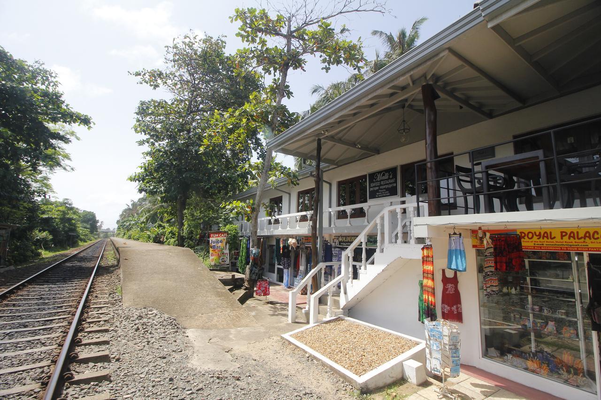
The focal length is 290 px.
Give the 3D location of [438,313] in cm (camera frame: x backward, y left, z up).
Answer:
(-603, -285, -233)

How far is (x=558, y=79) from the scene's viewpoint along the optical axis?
584 centimetres

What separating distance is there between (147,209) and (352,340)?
1651 inches

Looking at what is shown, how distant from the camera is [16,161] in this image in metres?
15.0

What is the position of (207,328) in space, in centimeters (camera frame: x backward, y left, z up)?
(-689, 218, -304)

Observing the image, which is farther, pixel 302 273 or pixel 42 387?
pixel 302 273

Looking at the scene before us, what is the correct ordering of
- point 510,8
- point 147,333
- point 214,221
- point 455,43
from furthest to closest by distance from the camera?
point 214,221 → point 147,333 → point 455,43 → point 510,8

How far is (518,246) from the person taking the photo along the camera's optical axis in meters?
5.26

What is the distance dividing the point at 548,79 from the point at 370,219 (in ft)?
18.8

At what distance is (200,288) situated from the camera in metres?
9.53

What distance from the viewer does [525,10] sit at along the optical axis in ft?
13.3

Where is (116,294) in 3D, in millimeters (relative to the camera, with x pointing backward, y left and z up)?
(-9312, 5855, -3006)

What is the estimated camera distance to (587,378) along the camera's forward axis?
14.3 ft

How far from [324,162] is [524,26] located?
716 cm

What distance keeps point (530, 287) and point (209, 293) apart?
26.6ft

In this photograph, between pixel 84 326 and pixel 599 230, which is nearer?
pixel 599 230

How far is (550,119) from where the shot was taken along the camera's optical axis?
240 inches

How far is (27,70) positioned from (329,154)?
17664mm

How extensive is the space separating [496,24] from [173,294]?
9.69m

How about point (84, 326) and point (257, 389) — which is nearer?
point (257, 389)

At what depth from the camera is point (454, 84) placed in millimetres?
6215

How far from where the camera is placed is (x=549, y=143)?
19.9 feet

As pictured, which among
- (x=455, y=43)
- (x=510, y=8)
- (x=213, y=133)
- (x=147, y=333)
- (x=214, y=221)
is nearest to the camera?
(x=510, y=8)
